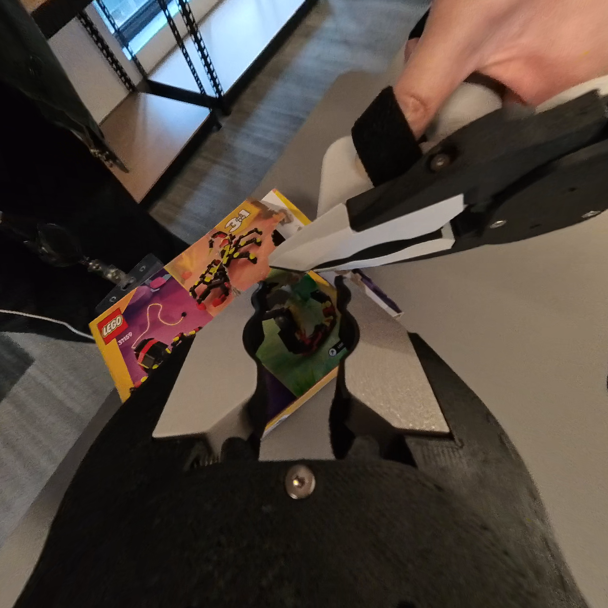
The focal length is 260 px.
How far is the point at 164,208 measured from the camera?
1301mm

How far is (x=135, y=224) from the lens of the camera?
43.7 cm

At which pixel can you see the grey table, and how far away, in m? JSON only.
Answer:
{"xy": [493, 362], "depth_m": 0.183}

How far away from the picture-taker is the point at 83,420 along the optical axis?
0.992 m

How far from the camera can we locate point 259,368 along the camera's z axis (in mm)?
81

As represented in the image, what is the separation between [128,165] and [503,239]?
1689 millimetres

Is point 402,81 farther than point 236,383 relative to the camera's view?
Yes

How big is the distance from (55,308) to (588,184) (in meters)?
0.579

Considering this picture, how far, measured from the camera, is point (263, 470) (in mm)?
52

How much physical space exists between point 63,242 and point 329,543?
320mm

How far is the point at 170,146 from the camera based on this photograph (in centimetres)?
131.8

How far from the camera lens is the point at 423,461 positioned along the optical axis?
2.24 inches

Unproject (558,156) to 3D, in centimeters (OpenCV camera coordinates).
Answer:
(7.6, -4.4, 7.6)

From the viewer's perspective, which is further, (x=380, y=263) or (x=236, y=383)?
(x=380, y=263)

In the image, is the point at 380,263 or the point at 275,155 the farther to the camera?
the point at 275,155

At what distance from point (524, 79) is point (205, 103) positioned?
1.848 metres

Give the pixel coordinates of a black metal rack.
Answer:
(197, 66)

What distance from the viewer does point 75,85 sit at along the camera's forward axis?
1341 millimetres

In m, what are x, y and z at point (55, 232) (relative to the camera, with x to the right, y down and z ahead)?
(-0.231, -0.067, 0.237)
